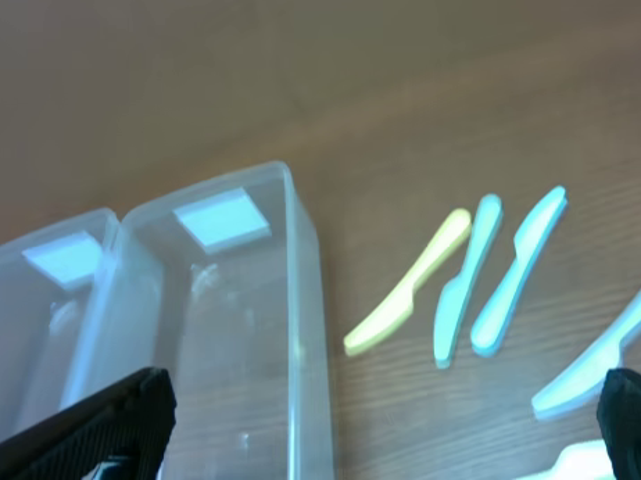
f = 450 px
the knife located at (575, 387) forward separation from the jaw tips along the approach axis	18.3 centimeters
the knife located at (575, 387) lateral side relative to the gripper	Right
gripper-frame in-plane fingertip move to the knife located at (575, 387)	14.4 centimeters right / 17.4 centimeters down
